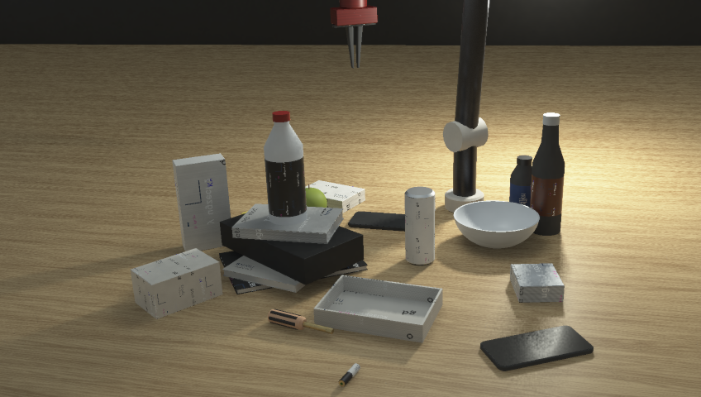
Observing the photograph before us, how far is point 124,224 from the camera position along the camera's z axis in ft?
5.145

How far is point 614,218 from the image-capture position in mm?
1504

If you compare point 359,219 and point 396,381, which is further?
point 359,219

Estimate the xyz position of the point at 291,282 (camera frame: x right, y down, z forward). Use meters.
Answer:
(-0.098, 0.139, 1.237)

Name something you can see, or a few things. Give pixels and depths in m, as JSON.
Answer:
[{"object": "phone", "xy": [536, 347], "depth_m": 1.050}, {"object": "bottle", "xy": [284, 173], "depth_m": 1.261}]

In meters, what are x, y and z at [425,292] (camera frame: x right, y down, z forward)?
(0.120, 0.150, 1.192)

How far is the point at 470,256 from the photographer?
1.359 meters

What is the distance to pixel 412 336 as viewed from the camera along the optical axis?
3.578 ft

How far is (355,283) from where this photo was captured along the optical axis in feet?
4.045

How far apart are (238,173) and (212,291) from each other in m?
0.668

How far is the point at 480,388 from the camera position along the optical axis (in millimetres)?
978

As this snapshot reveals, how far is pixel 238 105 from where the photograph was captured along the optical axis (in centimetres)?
257.5

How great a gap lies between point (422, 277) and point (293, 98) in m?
1.491

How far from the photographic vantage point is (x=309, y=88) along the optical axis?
279.2cm

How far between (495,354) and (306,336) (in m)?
0.280

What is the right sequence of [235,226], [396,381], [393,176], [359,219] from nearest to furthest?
[396,381] < [235,226] < [359,219] < [393,176]

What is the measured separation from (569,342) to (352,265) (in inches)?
16.17

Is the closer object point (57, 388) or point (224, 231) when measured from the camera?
point (57, 388)
